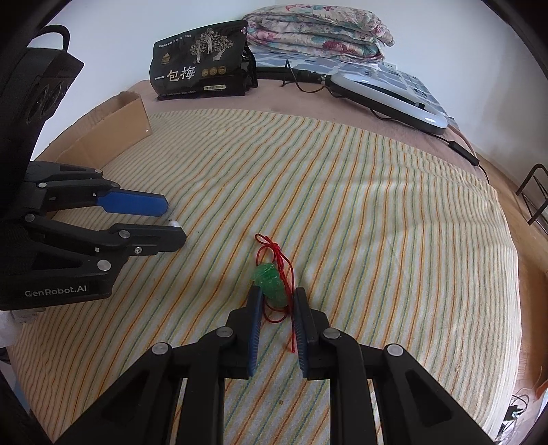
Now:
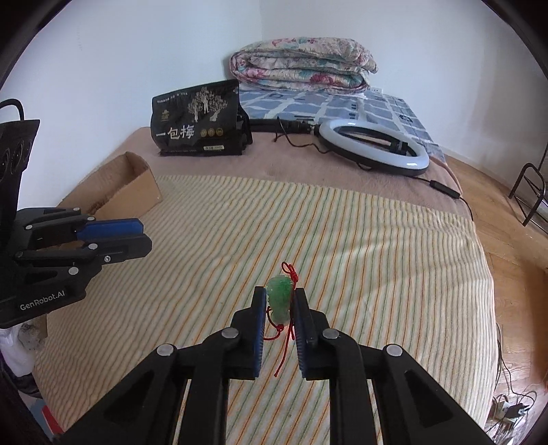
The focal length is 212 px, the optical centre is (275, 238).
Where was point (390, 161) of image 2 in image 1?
[408, 112]
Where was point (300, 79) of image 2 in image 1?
[312, 44]
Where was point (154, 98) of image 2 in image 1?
[156, 43]
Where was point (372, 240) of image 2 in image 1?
[393, 177]
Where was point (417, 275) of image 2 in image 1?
[446, 224]
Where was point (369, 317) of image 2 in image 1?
[396, 264]
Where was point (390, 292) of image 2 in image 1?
[418, 237]
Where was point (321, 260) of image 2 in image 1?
[333, 188]
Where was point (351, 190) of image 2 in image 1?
[366, 130]
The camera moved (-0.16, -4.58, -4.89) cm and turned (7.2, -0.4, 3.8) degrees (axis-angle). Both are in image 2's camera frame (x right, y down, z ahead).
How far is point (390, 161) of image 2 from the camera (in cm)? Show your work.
Same point in image 1: (408, 112)
Lens distortion: too large to triangulate
Depth ~ 30.3 cm
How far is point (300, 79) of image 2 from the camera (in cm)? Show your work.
Same point in image 1: (312, 44)
Lens distortion: too large to triangulate
Depth ~ 82.8 cm
